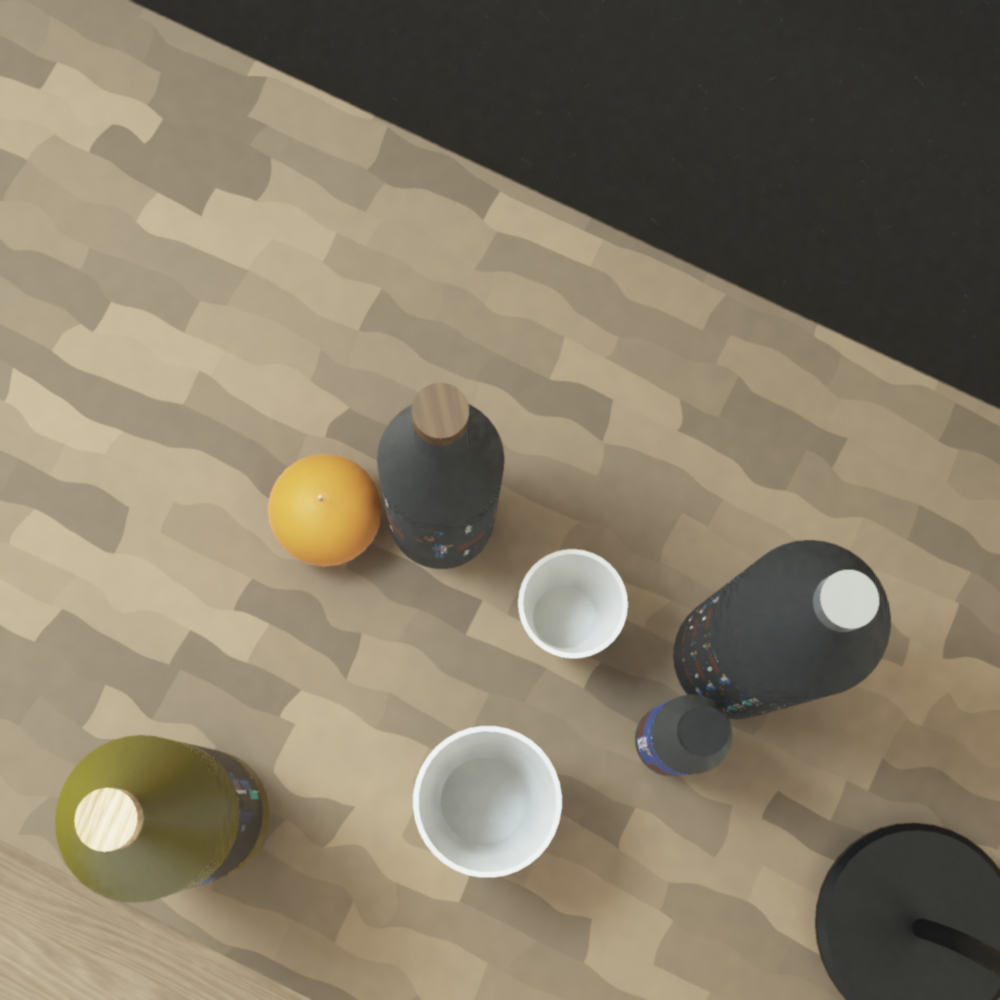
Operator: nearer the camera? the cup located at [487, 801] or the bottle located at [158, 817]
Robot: bottle
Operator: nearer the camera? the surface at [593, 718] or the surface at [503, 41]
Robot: surface at [593, 718]
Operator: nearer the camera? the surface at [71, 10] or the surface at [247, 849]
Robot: surface at [247, 849]
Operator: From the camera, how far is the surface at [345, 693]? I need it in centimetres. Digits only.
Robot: 106.2
